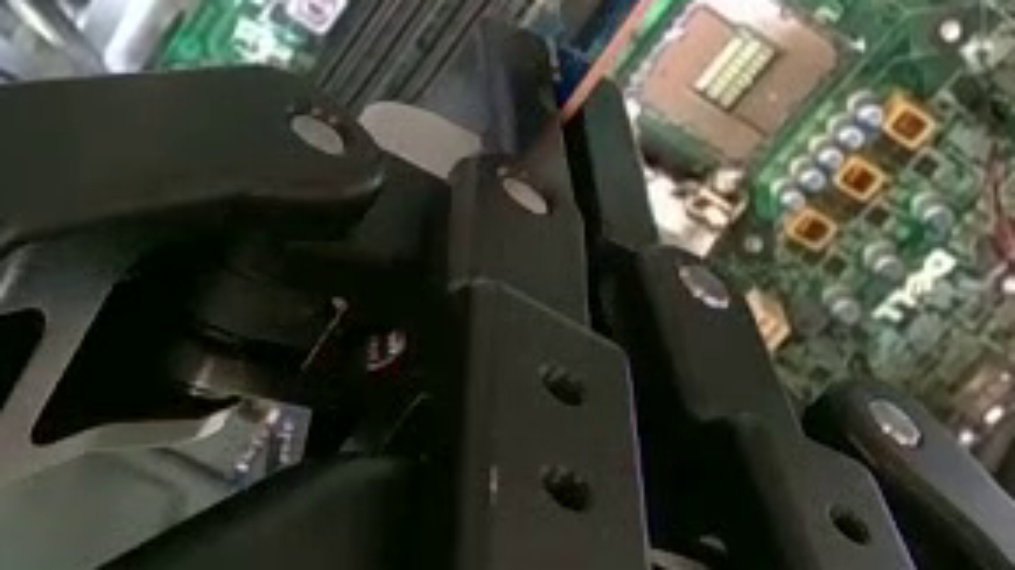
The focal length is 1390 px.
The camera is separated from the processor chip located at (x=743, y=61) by 34.3 centimeters.
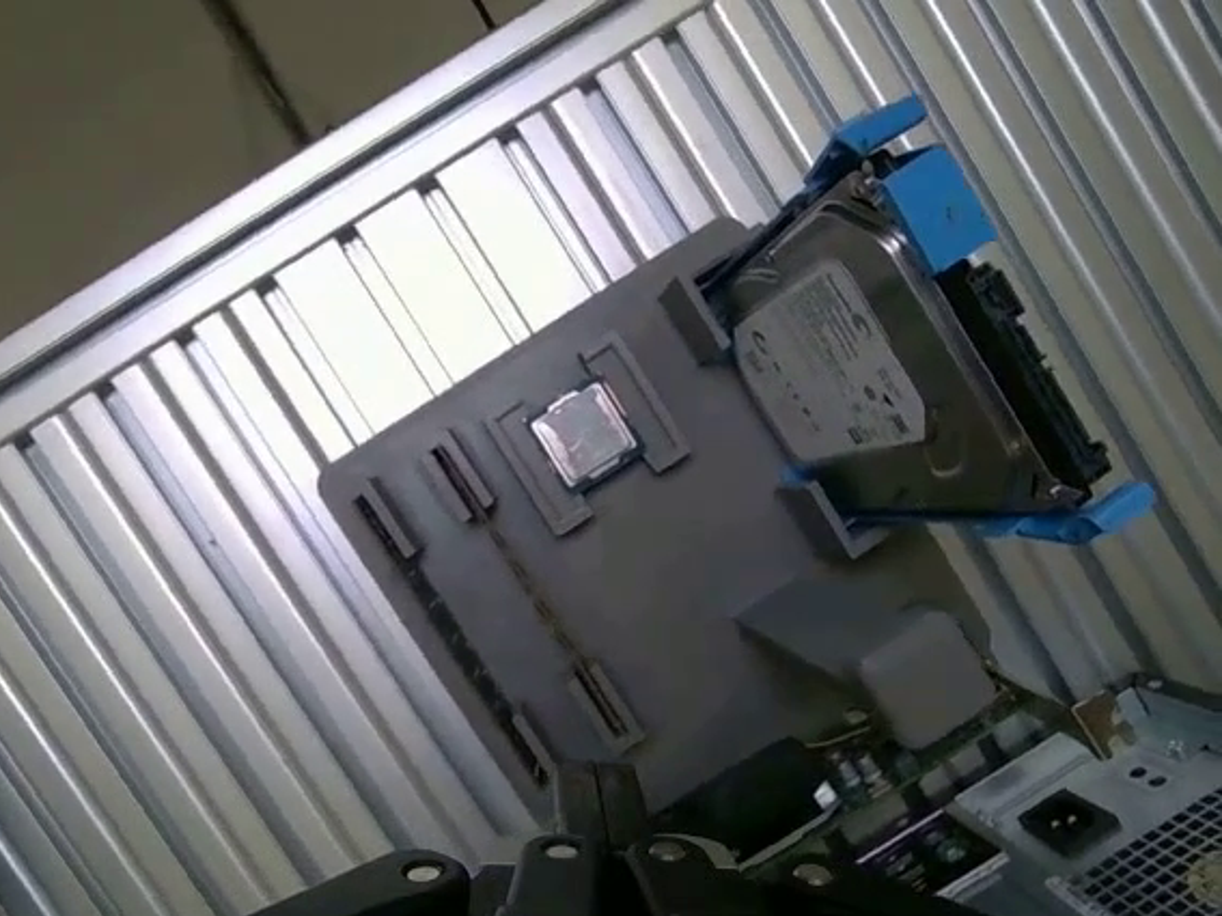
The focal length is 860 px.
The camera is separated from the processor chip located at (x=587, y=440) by 33.7 centimeters.
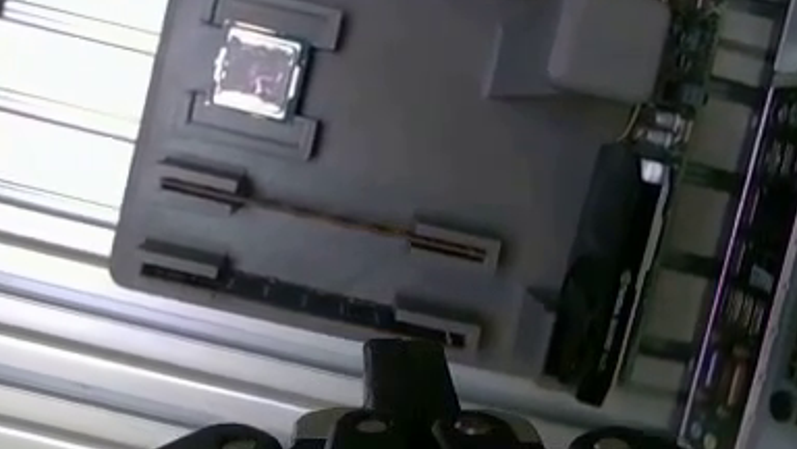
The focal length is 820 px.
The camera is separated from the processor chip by 33.9 centimeters.
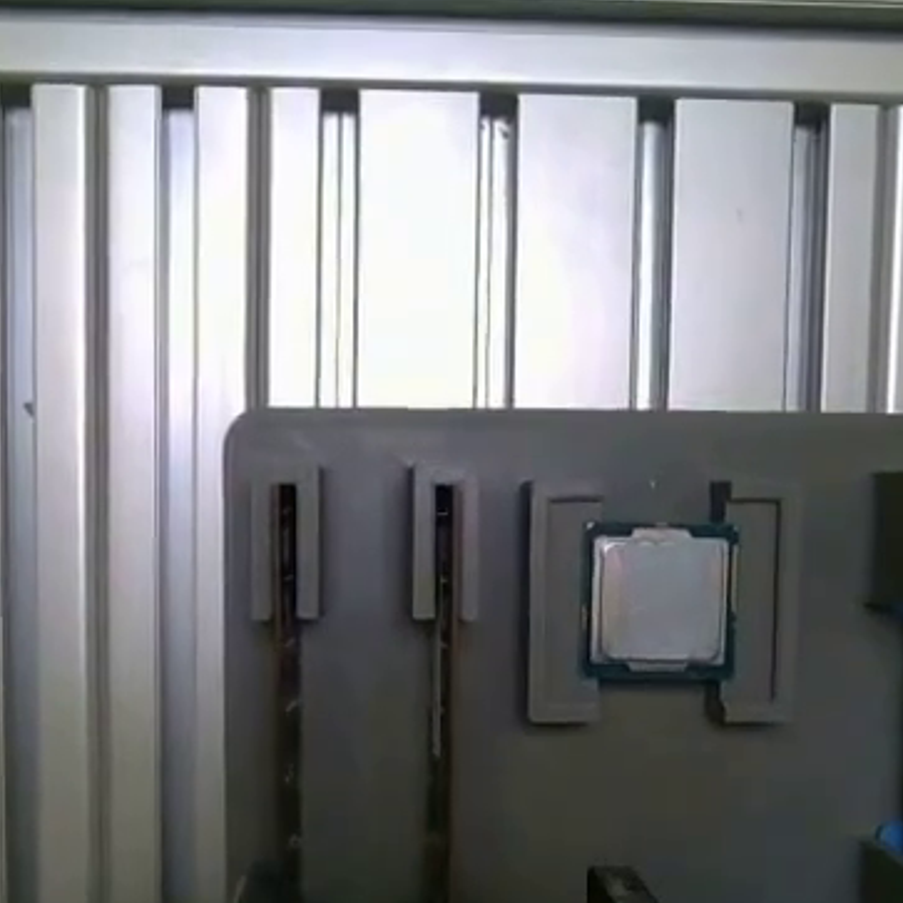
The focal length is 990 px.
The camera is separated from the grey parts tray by 24.4 centimeters.
